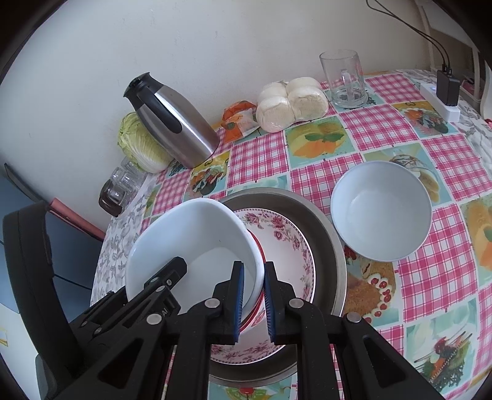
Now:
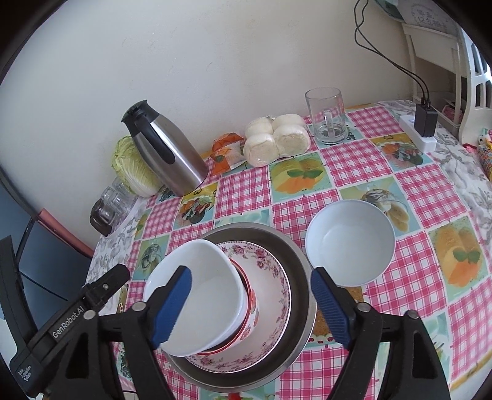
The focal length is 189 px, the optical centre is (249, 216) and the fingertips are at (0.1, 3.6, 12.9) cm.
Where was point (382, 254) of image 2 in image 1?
[418, 224]
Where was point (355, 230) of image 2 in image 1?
[386, 196]
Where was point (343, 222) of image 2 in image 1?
[371, 187]
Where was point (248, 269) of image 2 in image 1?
[264, 241]
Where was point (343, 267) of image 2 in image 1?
[373, 239]
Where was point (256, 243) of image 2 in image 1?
[273, 210]
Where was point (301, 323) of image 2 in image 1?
[328, 305]
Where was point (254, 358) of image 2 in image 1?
[269, 347]
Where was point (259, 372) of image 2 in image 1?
[276, 364]
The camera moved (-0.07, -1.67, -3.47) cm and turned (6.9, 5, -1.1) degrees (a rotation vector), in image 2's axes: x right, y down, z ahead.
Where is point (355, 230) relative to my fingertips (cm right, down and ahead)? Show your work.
Match in image 1: (386, 196)
Lens distortion: too large to triangulate
Depth ≈ 22.9 cm
Right of the camera ≈ 14.6 cm
Down from the camera ≈ 1.9 cm
From the fingertips = (right, down, depth) - fingertips = (14.6, 1.9, 22.9) - (0.1, 3.6, 12.9) = (14.5, -1.7, 10.0) cm
Between the fingers? no
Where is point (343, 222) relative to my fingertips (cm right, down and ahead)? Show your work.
Match in image 1: (371, 187)
Lens distortion: too large to triangulate
Depth ≈ 23.8 cm
Right of the camera ≈ 12.9 cm
Down from the camera ≈ 0.8 cm
From the fingertips = (right, down, depth) - fingertips = (12.9, 0.8, 23.8) - (0.1, 3.6, 12.9) = (12.8, -2.8, 10.9) cm
Between the fingers? no
